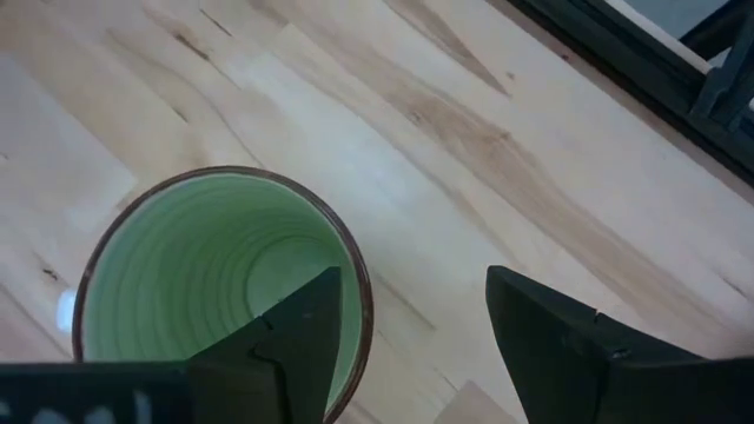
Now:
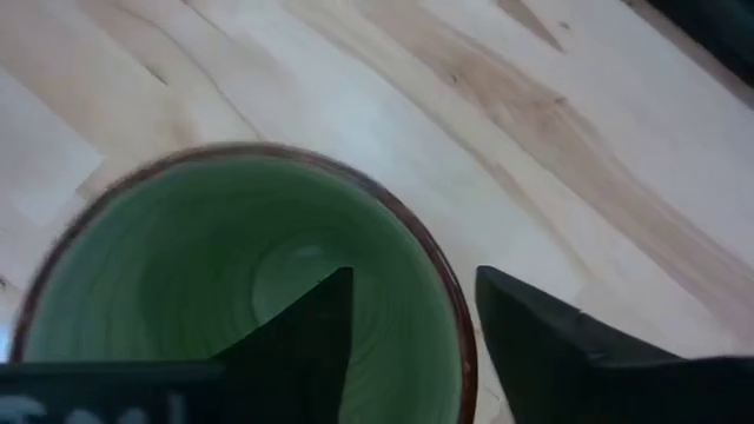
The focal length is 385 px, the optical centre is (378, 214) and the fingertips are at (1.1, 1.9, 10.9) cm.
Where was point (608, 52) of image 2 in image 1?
[547, 97]
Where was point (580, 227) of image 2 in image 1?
[522, 240]
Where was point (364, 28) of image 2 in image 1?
[346, 80]
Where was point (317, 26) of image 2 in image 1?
[309, 79]
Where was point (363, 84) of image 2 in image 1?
[345, 124]
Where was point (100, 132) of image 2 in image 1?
[135, 158]
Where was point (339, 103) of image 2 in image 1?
[326, 139]
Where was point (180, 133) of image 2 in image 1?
[197, 161]
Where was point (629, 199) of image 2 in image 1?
[565, 217]
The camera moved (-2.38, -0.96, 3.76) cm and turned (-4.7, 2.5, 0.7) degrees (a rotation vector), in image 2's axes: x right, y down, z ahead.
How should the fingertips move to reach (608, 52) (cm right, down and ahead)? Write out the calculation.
Same point in image 1: (547, 97)
Lens distortion: small
Without the rotation = (547, 97) rotated by (4.7, -2.5, -0.7) degrees = (530, 62)
Disparity in x = 530 − 608 = -78 px
Pixels from centre = 530 − 378 = 152 px
Depth = (focal length × move right − pixels from centre × move ahead) / disparity = (385 × (-2.38) − 152 × 3.76) / (-78) = (-916.3 − 571.52) / (-78) = -1487.82 / (-78) = 19.1 cm
Right of the camera ≈ 11.6 cm
Down from the camera ≈ -8.1 cm
Offset = (right, down, depth) − fingertips = (11.6, -8.1, 19.1) − (1.1, 1.9, 10.9) = (10.5, -10.0, 8.2) cm
Is that point where the fingertips would close? no
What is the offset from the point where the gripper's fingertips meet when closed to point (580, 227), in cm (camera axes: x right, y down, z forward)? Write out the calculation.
Same point in image 1: (522, 240)
Lens distortion: small
Without the rotation = (522, 240) rotated by (4.7, -2.5, -0.7) degrees = (503, 207)
Disparity in x = 503 − 580 = -77 px
Pixels from centre = 503 − 378 = 125 px
Depth = (focal length × move right − pixels from centre × move ahead) / disparity = (385 × (-2.38) − 125 × 3.76) / (-77) = (-916.3 − 470) / (-77) = -1386.3 / (-77) = 18.0 cm
Right of the camera = (x − centre x) × depth / focal length = (580 − 378) × 18.0 / 385 = 9.4 cm
Down from the camera = (y − centre y) × depth / focal length = (227 − 214) × 18.0 / 385 = 0.6 cm
Offset = (right, down, depth) − fingertips = (9.4, 0.6, 18.0) − (1.1, 1.9, 10.9) = (8.3, -1.3, 7.1) cm
Is that point where the fingertips would close? no
